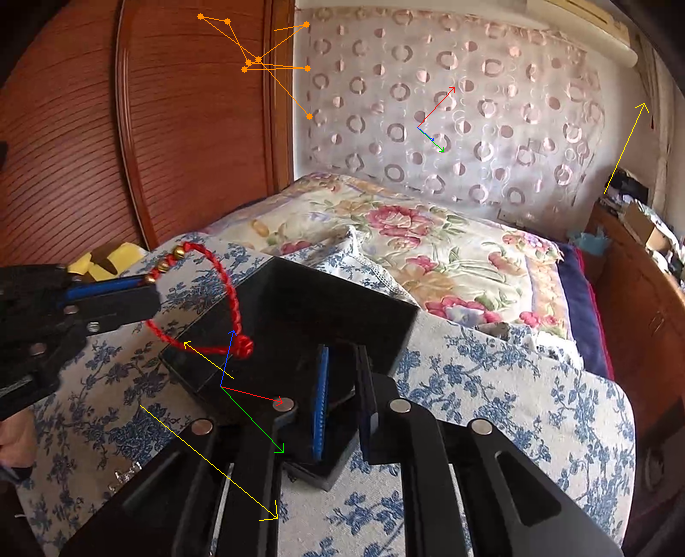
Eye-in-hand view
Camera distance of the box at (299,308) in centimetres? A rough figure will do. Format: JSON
{"answer_cm": 23}
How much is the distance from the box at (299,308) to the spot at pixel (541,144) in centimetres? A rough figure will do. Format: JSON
{"answer_cm": 198}
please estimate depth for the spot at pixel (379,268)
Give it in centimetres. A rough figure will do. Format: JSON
{"answer_cm": 76}
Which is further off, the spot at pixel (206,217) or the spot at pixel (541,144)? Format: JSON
{"answer": "spot at pixel (541,144)"}
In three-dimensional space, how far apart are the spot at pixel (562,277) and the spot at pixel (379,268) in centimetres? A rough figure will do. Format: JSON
{"answer_cm": 79}
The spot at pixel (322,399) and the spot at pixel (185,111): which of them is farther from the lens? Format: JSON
{"answer": "spot at pixel (185,111)"}
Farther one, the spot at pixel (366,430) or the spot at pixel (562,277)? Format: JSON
{"answer": "spot at pixel (562,277)"}
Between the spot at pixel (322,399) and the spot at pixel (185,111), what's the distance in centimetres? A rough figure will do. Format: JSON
{"answer_cm": 103}
